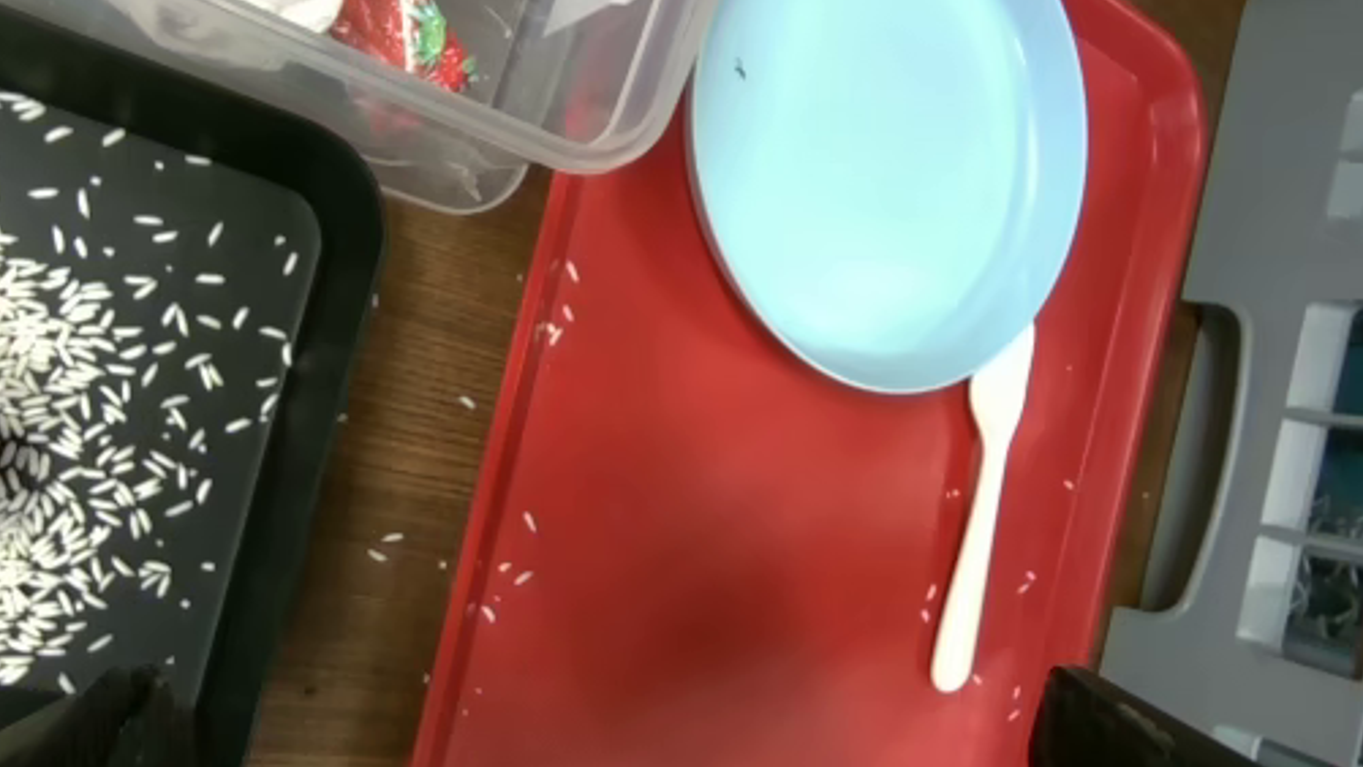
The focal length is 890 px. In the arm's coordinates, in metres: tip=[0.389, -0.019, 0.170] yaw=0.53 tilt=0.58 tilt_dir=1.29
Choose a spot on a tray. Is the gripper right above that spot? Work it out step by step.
Tray: pixel (692, 727)
Going straight down, the gripper lands at: (342, 474)
Error right in the image ≈ 0.121 m
Error up in the image ≈ -0.100 m
Image right, in the arm's axes = (cos(yaw), sin(yaw)) = (cos(0.53), sin(0.53)) = (0.863, 0.506)
Image up, in the arm's axes = (-sin(yaw), cos(yaw)) = (-0.506, 0.863)
Move = error right * image right + error up * image up = 0.121 * (0.863, 0.506) + (-0.100) * (-0.506, 0.863) = (0.155, -0.025) m
New position = tip + move = (0.389, -0.019) + (0.155, -0.025) = (0.544, -0.044) m
Length of the move = sqrt(0.155^2 + (-0.025)^2) = 0.157 m
Lined up (within 0.02 m)? 0.157 >= 0.02, so no
